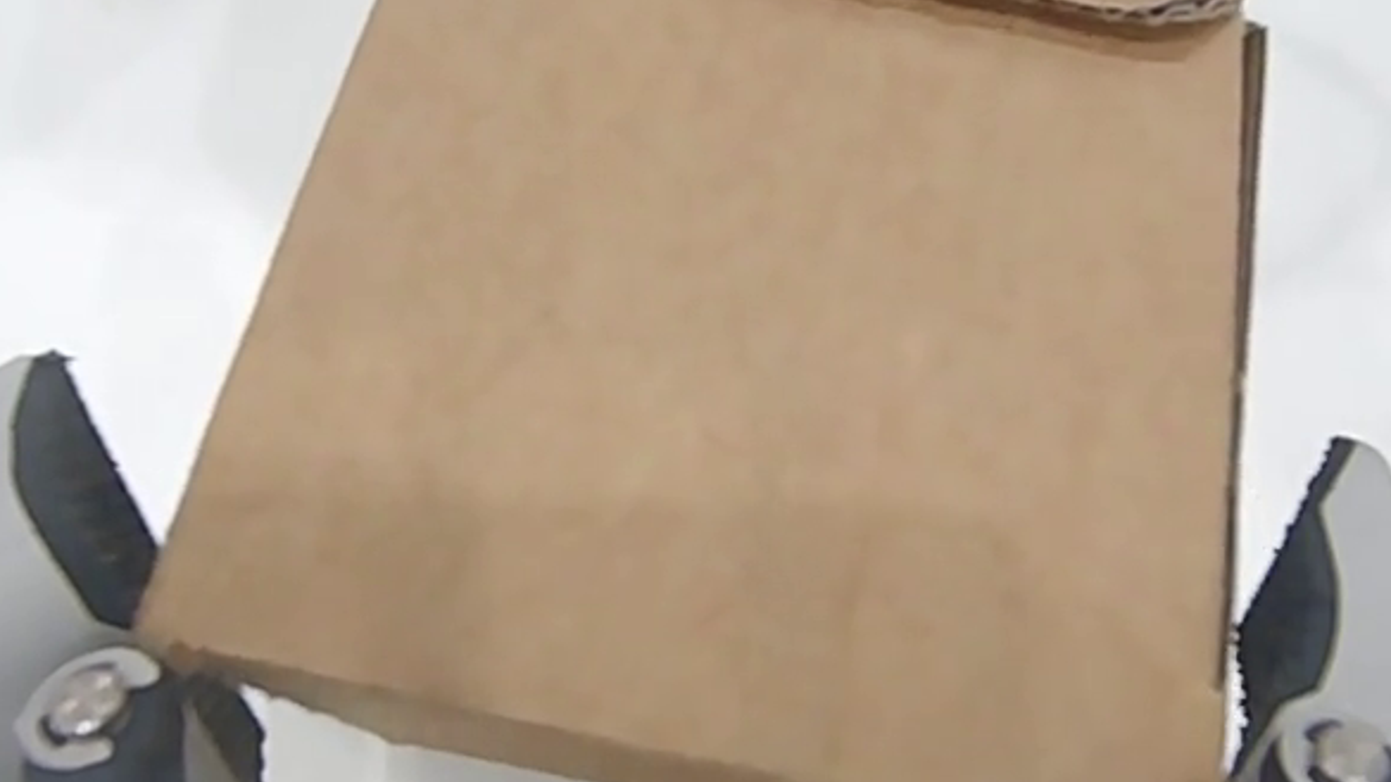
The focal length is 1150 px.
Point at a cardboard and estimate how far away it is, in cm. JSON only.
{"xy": [738, 379], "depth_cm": 9.0}
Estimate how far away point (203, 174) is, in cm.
18.2
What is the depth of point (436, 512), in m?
0.084
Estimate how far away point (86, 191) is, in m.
0.180
